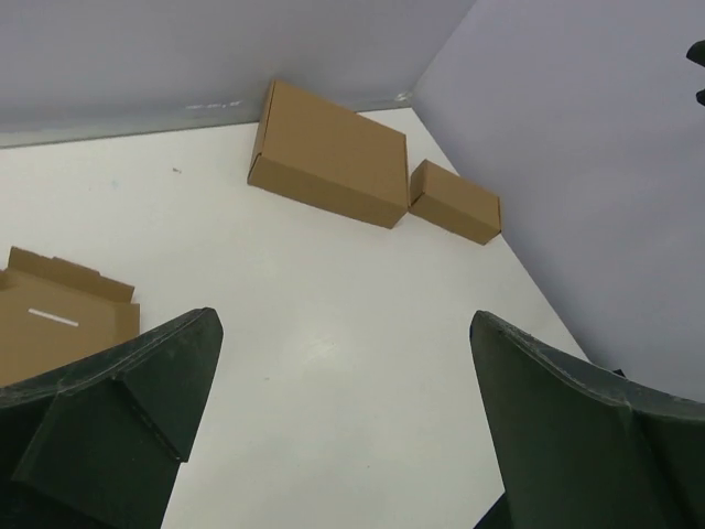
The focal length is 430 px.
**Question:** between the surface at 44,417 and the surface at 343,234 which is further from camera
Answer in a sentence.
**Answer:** Of the pair the surface at 44,417 and the surface at 343,234, the one farther out is the surface at 343,234.

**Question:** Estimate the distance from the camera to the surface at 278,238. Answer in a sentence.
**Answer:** From where the picture was taken, the surface at 278,238 is about 64.4 cm away.

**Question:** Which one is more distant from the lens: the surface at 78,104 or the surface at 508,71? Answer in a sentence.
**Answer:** Depth comparison of the surface at 78,104 and the surface at 508,71: the farther is the surface at 508,71.

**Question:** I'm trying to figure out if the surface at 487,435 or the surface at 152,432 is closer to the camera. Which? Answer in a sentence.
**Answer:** Between the surface at 487,435 and the surface at 152,432, the one closer to the camera is the surface at 152,432.

